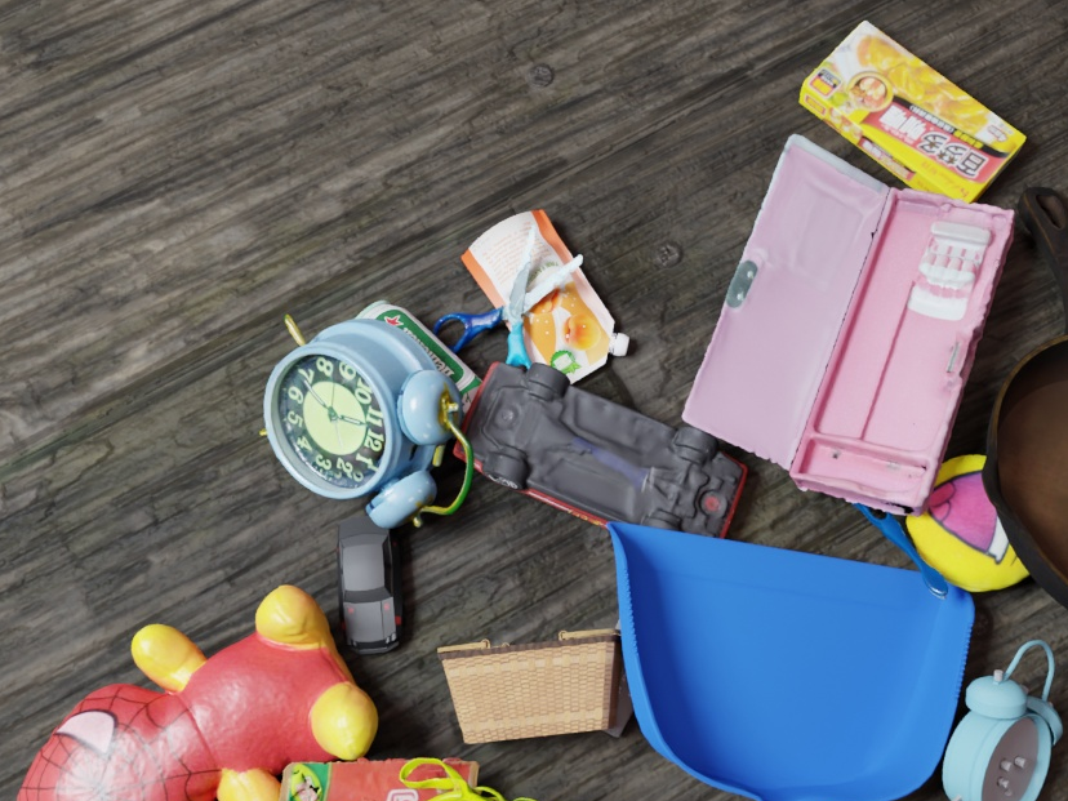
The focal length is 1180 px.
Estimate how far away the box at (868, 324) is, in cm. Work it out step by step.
Edges: (909, 188), (803, 490)
Actual span ~ 21.8 cm
Span in pixels = sqrt((909 - 803)**2 + (490 - 188)**2) = 320 px
Depth = focal length * actual span / span in pixels = 1180 * 21.8 / 320 = 80.4 cm
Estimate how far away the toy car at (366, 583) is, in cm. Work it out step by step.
Edges: (362, 513), (376, 653)
Actual span ~ 9.3 cm
Span in pixels = sqrt((376 - 362)**2 + (653 - 513)**2) = 141 px
Depth = focal length * actual span / span in pixels = 1180 * 9.3 / 141 = 77.8 cm
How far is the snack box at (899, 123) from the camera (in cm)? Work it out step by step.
Edges: (826, 58), (993, 180)
Actual span ~ 15.2 cm
Span in pixels = sqrt((993 - 826)**2 + (180 - 58)**2) = 207 px
Depth = focal length * actual span / span in pixels = 1180 * 15.2 / 207 = 86.6 cm
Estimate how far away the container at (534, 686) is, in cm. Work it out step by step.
Edges: (450, 695), (624, 681)
Actual span ~ 11.0 cm
Span in pixels = sqrt((624 - 450)**2 + (695 - 681)**2) = 175 px
Depth = focal length * actual span / span in pixels = 1180 * 11.0 / 175 = 74.2 cm
